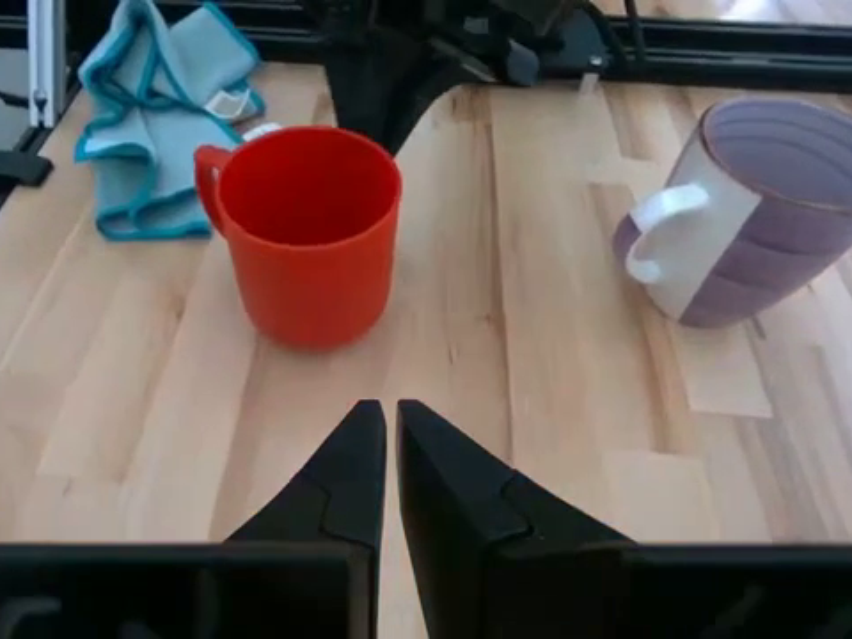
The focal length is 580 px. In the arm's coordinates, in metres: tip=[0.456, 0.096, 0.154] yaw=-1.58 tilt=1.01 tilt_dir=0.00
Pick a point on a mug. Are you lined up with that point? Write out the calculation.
Mug: at (790, 176)
Going straight down, the gripper lands at: (373, 609)
Error right in the picture ≈ 0.208 m
Error up in the picture ≈ 0.179 m
Picture right, in the arm's axes = (cos(yaw), sin(yaw)) = (cos(-1.58), sin(-1.58)) = (-0.009, -1.000)
Picture up, in the arm's axes = (-sin(yaw), cos(yaw)) = (1.000, -0.009)
Move = error right × picture right + error up × picture up = 0.208 × (-0.009, -1.000) + 0.179 × (1.000, -0.009) = (0.177, -0.210) m
Goal = tip + move = (0.456, 0.096) + (0.177, -0.210) = (0.633, -0.114) m
Length of the move = √(0.177² + (-0.210)²) = 0.275 m
Lined up (within 0.02 m)? 0.275 ≥ 0.02, so no
